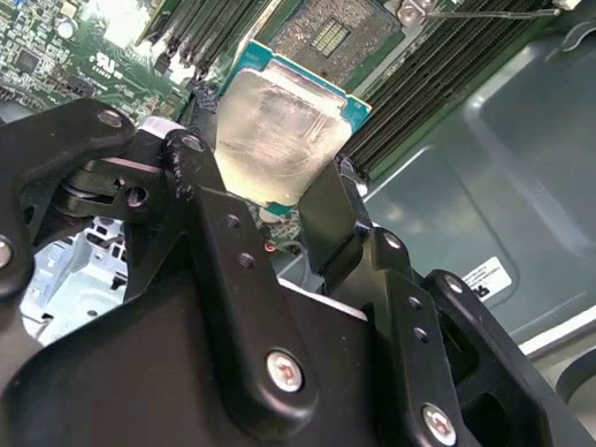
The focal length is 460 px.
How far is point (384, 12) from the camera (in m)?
0.240
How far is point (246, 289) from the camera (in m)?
0.072
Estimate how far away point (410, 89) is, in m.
0.266
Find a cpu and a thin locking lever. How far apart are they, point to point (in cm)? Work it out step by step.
Cpu: pixel (280, 131), depth ≈ 14.4 cm
Thin locking lever: pixel (498, 13), depth ≈ 23.6 cm
Offset in the image plane ≈ 14.2 cm
Depth offset = 23.6 - 14.4 = 9.2 cm
Distance = √(offset in the image plane² + depth offset²) = √(14.2² + 9.2²) = 16.9 cm
